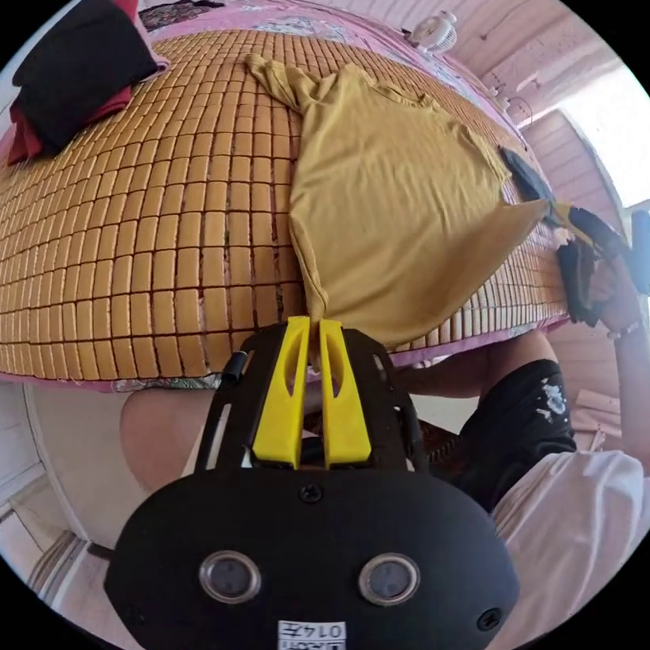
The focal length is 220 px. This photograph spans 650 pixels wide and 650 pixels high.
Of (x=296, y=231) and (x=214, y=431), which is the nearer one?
(x=214, y=431)

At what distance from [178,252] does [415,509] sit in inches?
9.48

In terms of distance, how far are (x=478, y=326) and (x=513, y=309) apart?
137 millimetres

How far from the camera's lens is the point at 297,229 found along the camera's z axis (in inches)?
8.37

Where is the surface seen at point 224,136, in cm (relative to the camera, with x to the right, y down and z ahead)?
(-12.3, -23.2, 20.0)

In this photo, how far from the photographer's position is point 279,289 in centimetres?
21.1

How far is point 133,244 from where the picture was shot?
0.544ft

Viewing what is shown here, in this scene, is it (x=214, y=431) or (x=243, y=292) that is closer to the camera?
(x=214, y=431)

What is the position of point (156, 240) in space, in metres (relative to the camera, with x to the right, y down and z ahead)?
(-0.167, -0.082, 0.175)

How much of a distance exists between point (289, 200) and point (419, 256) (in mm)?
175

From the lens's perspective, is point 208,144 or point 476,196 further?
point 476,196

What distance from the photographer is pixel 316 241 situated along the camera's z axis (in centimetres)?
22.6

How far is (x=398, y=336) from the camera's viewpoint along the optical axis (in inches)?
9.38

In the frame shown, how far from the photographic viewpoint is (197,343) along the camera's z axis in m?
0.183

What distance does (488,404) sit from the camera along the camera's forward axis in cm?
38.0

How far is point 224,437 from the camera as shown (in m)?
0.063

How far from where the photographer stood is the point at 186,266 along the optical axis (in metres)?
0.181

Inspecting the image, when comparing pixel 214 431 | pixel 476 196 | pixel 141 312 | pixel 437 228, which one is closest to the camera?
pixel 214 431

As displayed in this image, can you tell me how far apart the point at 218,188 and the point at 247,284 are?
0.114 meters

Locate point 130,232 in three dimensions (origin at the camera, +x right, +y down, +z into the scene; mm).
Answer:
(-200, -93, 165)

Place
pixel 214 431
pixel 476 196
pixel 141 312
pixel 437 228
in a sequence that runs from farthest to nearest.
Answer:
pixel 476 196
pixel 437 228
pixel 141 312
pixel 214 431

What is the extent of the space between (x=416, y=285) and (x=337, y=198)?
14.1 cm

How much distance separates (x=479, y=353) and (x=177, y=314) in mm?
624
